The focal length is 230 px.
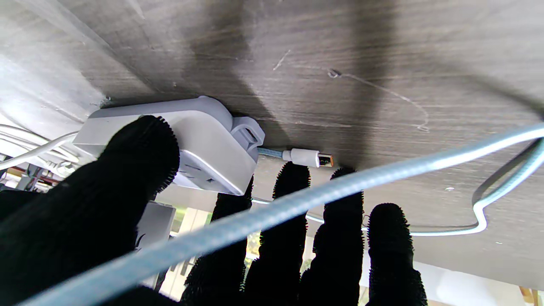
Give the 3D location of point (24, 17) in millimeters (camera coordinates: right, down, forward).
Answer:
(-93, -56, 88)

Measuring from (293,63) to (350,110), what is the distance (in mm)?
29

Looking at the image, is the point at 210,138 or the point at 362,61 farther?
the point at 210,138

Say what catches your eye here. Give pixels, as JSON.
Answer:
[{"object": "blue cable", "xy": [297, 204]}]

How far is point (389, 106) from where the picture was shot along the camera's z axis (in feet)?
0.258

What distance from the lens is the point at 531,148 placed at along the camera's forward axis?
7.7 centimetres

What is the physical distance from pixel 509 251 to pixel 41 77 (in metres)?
0.384

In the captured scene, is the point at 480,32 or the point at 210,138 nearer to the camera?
the point at 480,32

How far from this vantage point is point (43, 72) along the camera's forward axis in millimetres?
131

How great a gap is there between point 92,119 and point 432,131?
7.29 inches

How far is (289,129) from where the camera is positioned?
113mm

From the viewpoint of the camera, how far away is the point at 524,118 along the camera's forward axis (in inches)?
2.63

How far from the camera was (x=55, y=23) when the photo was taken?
0.282ft

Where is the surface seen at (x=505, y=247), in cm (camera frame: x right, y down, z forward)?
(20.7, 7.3, 19.6)

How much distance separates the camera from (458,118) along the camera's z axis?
75 millimetres

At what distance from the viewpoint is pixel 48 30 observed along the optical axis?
0.301 feet

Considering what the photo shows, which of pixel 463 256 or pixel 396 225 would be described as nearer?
pixel 396 225
